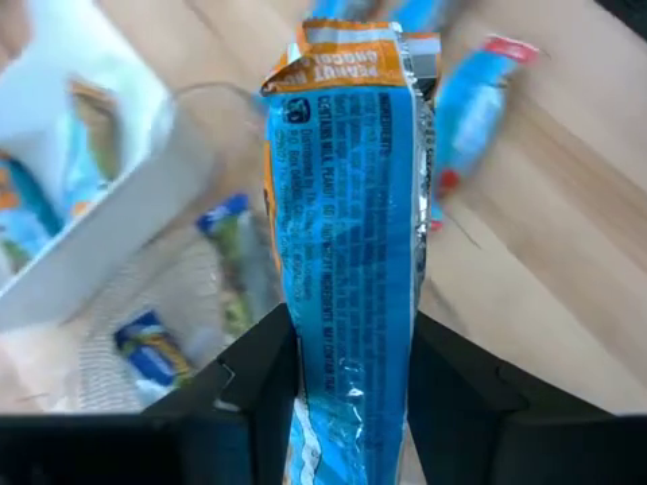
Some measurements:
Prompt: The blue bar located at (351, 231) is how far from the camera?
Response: around 8.1 cm

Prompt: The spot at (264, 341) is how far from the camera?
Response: around 8.2 cm

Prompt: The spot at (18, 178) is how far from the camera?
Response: around 29.7 cm

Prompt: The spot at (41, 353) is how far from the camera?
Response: around 30.1 cm

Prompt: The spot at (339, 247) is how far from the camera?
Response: around 8.2 cm

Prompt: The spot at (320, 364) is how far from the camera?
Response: around 8.9 cm

